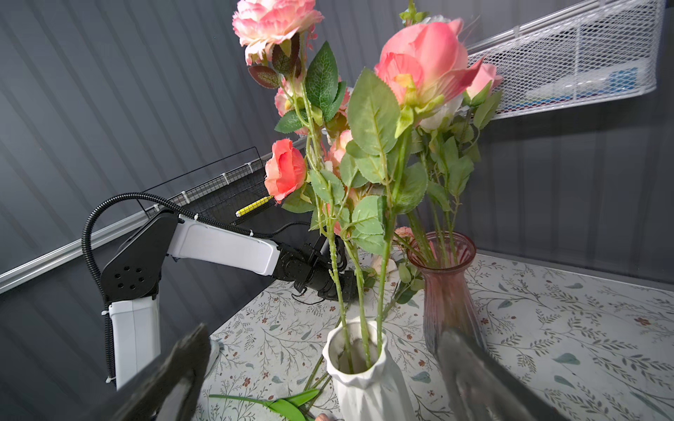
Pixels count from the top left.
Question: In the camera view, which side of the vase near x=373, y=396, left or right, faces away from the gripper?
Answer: Right

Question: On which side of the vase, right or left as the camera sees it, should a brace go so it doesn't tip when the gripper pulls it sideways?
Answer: Left

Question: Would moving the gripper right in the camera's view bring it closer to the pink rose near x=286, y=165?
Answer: No

